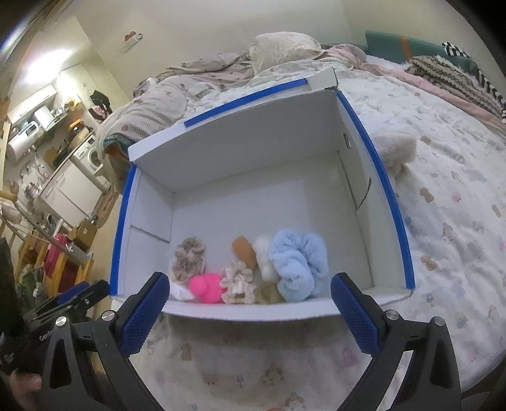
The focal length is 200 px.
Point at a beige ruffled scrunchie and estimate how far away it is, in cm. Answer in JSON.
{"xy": [188, 258], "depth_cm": 29.1}
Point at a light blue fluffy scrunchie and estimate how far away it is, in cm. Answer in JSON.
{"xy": [297, 262], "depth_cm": 20.2}
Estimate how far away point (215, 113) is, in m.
0.437
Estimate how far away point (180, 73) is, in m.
1.127
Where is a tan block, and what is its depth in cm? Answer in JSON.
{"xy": [245, 251], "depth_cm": 26.9}
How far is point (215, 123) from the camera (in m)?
0.231
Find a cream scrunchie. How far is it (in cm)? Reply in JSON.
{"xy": [237, 281], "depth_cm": 24.3}
